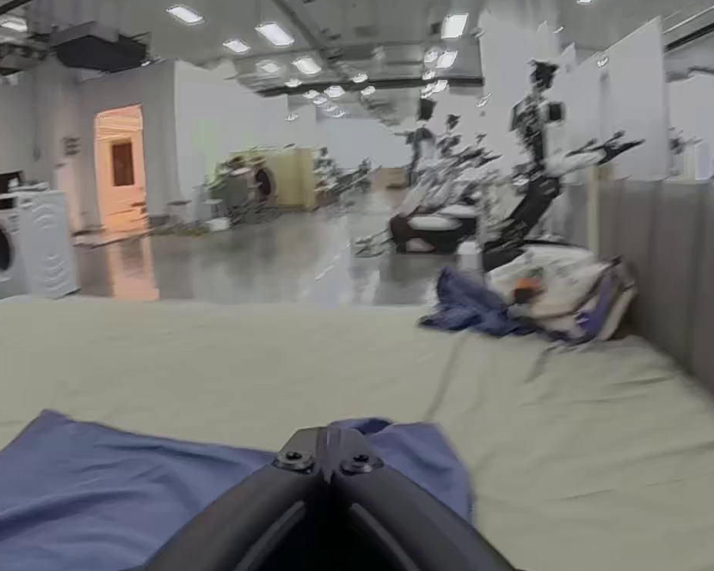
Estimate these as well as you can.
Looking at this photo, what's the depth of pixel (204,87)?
around 707.5 centimeters
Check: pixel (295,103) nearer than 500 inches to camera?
yes
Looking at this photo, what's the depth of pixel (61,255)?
around 284.5 centimeters
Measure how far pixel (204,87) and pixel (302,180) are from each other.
around 257.3 centimeters
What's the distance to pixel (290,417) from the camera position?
around 63.5 centimeters
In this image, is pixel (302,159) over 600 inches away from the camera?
no
